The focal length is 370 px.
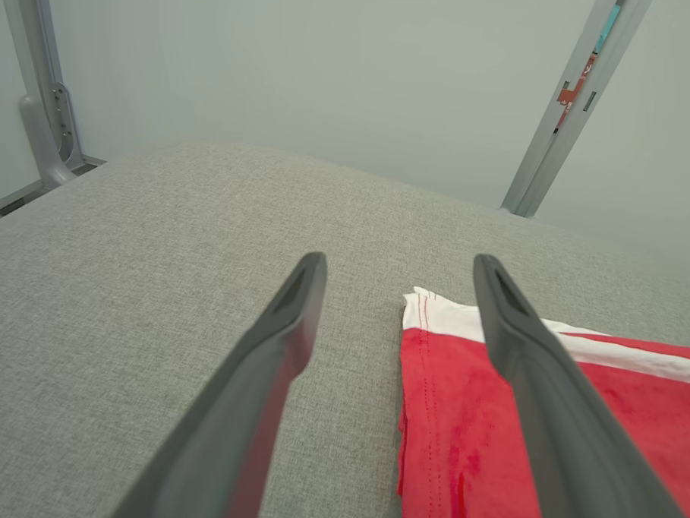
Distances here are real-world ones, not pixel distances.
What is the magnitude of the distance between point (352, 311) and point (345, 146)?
22.12 inches

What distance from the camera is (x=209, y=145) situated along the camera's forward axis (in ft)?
1.487

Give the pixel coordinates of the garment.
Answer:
(624,410)

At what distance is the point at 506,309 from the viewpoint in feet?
0.266

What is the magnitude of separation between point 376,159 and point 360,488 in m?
0.656

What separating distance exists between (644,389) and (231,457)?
0.272 meters

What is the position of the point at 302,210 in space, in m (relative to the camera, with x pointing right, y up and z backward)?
(-0.039, 0.047, -0.352)

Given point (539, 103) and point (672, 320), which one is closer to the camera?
point (672, 320)

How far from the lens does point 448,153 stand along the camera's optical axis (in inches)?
27.76

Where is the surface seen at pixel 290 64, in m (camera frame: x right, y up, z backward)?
(-0.101, 0.365, -0.689)

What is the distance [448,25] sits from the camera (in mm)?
583

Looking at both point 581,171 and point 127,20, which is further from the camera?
point 127,20

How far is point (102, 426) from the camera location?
189mm

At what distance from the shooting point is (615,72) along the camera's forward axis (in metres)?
0.554

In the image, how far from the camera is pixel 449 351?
8.96 inches

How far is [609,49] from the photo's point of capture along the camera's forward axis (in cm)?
53.9

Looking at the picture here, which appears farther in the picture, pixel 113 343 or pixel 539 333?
pixel 113 343

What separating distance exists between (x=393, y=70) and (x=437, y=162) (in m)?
0.193
